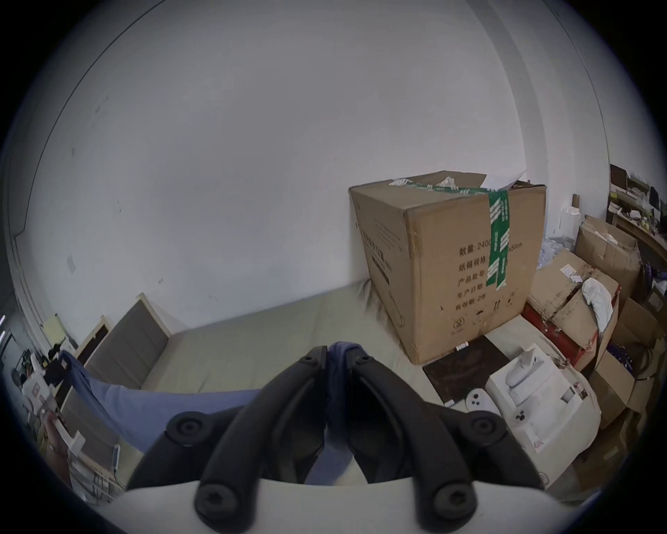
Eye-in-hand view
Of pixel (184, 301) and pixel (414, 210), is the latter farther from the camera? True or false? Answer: False.
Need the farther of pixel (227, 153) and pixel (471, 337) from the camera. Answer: Pixel (227, 153).
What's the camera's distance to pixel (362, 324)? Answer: 799 millimetres.
